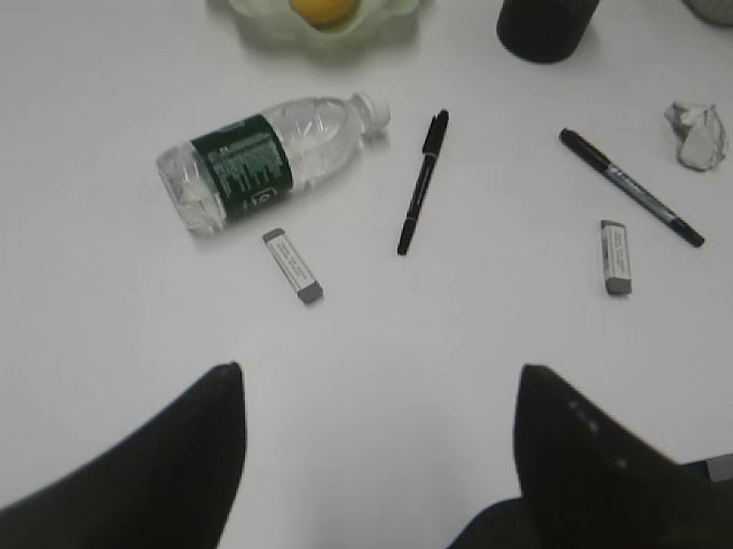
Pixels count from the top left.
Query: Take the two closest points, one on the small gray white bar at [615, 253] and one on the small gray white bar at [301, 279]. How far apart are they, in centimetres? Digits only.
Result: 20.6
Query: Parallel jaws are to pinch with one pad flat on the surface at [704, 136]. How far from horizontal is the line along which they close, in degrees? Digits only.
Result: 67
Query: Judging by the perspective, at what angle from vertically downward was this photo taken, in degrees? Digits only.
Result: 26
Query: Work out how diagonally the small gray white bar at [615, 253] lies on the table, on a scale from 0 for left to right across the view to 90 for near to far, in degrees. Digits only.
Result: 83
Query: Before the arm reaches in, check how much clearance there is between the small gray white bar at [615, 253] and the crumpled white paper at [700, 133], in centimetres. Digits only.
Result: 9.6
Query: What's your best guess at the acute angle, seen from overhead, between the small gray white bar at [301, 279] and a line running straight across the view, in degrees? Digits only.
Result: 57
